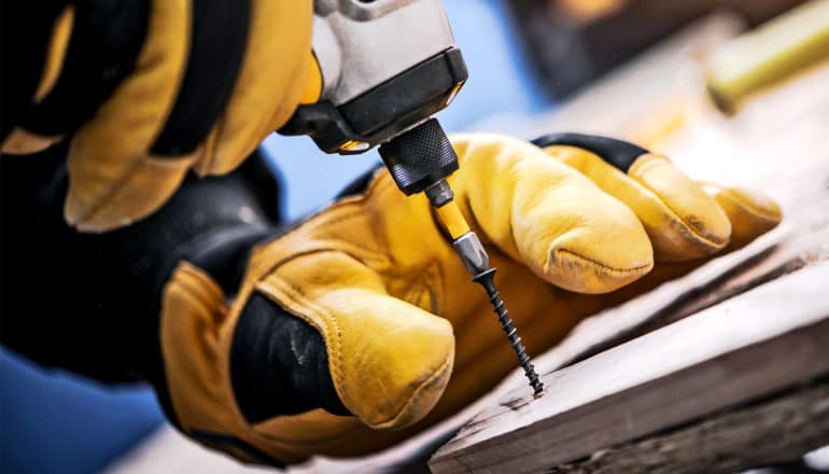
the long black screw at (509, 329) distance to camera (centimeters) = 43
